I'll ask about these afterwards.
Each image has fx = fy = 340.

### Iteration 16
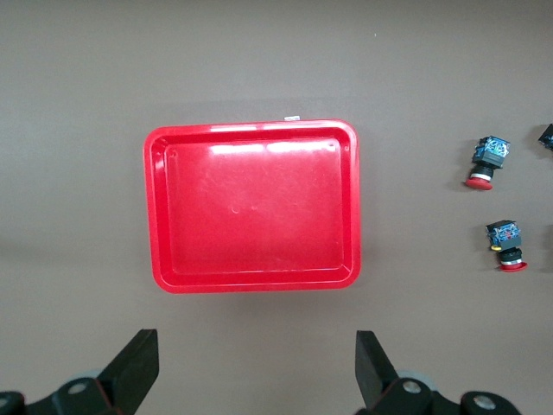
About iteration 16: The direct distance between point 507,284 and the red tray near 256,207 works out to 17.8 in.

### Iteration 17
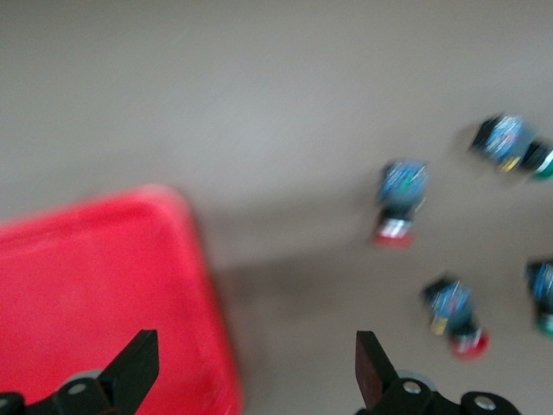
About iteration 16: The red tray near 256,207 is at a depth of 22.1 in.

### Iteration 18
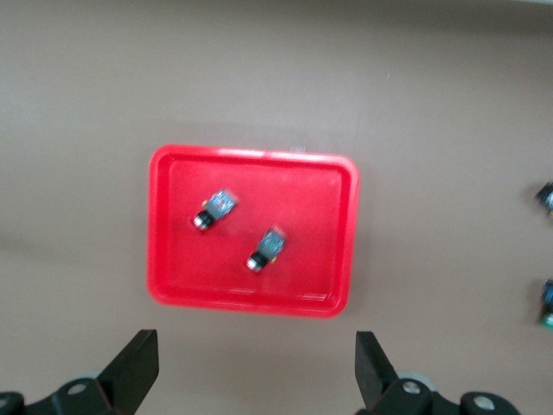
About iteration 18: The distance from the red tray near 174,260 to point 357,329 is 13.7 in.
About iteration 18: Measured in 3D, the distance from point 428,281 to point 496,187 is 7.7 in.
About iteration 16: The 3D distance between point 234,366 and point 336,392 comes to 7.4 in.
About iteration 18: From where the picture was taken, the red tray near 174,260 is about 23.1 in away.
